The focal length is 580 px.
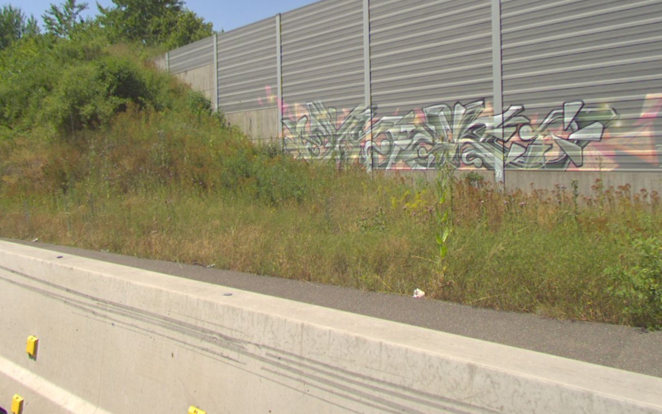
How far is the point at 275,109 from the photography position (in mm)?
18936

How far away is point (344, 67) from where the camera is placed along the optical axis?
1647 cm

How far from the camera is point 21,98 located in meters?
20.3

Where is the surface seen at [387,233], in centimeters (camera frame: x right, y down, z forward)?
(75, 34, 800)

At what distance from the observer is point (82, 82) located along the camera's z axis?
1811 cm

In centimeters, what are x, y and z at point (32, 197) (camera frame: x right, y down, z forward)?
(-752, -22, 1426)

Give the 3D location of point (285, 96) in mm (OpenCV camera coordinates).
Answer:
(-1487, -3456, 18537)

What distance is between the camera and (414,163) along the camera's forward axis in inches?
582

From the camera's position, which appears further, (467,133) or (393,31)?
(393,31)

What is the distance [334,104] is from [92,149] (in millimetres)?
7302

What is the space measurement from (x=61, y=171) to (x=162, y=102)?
6.57m

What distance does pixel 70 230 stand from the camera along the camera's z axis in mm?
10234

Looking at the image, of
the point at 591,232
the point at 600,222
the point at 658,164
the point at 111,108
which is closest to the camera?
the point at 591,232

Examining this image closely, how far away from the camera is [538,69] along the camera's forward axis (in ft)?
40.0

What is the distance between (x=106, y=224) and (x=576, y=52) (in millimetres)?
9588

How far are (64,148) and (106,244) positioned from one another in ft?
27.4

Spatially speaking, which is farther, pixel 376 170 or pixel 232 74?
pixel 232 74

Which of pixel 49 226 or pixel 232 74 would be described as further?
pixel 232 74

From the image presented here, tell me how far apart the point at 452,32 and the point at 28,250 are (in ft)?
33.2

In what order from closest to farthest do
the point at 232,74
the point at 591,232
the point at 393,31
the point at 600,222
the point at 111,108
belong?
1. the point at 591,232
2. the point at 600,222
3. the point at 393,31
4. the point at 111,108
5. the point at 232,74

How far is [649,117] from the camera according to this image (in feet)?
35.3

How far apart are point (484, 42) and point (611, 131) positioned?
3.39 meters

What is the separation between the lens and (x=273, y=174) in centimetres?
1455
